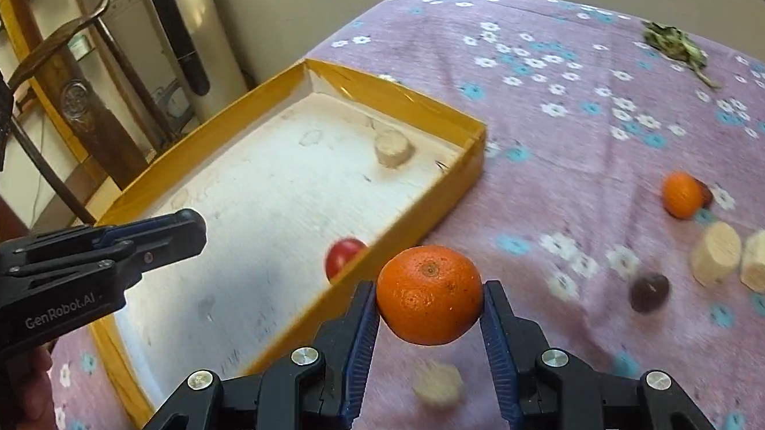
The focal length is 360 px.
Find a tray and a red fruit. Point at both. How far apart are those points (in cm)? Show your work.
Tray: at (422, 114), depth ~ 29.5 cm
Red fruit: at (345, 256), depth ~ 20.8 cm
Offset in the image plane ~ 11.6 cm
Depth offset = 29.5 - 20.8 = 8.7 cm
Distance = sqrt(offset in the image plane**2 + depth offset**2) = sqrt(11.6**2 + 8.7**2) = 14.5 cm
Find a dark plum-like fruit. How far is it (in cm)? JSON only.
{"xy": [648, 291], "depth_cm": 17.7}
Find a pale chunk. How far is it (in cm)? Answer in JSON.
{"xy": [438, 383], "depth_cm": 16.4}
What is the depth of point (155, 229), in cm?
13.9
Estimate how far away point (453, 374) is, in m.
0.168
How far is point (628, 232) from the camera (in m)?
0.223
